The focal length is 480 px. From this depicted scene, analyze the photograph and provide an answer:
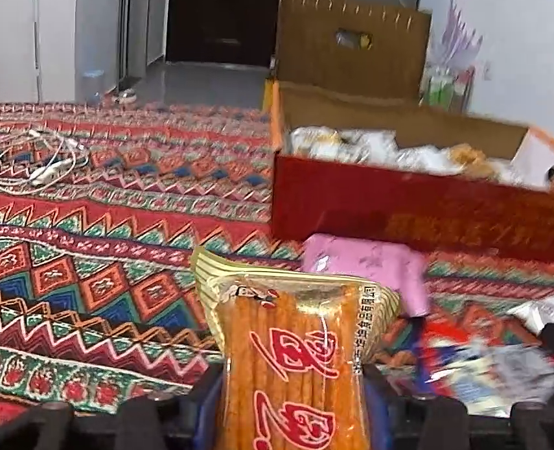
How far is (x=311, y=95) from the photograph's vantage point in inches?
21.04

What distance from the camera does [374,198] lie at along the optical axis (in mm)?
346

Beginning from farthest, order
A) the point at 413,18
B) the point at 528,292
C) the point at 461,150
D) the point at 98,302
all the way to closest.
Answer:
the point at 413,18 > the point at 461,150 > the point at 528,292 > the point at 98,302

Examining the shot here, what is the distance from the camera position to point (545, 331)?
24.6 cm

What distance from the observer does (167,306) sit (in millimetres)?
284

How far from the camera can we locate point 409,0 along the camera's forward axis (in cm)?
275.2

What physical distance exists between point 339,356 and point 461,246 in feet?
0.854

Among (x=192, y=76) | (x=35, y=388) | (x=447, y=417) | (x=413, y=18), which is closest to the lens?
(x=447, y=417)

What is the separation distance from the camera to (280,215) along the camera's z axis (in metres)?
0.355

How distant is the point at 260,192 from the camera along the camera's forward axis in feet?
1.430

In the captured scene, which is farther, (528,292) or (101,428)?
(528,292)

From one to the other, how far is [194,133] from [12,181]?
22.2cm

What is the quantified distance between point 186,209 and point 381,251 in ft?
0.536

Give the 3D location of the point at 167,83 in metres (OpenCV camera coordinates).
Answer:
(-0.889, -1.153, 3.758)

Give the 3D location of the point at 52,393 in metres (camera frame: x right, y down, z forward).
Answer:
(-0.114, 0.082, 0.214)

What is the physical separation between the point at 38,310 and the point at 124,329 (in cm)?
5.6

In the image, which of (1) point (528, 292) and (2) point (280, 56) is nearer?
(1) point (528, 292)

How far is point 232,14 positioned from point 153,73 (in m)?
0.984

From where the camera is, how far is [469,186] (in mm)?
340

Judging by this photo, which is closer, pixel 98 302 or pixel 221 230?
pixel 98 302

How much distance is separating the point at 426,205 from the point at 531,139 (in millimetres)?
292

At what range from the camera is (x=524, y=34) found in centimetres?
149.2

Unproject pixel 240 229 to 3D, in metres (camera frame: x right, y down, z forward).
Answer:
(-0.028, 0.004, 0.374)
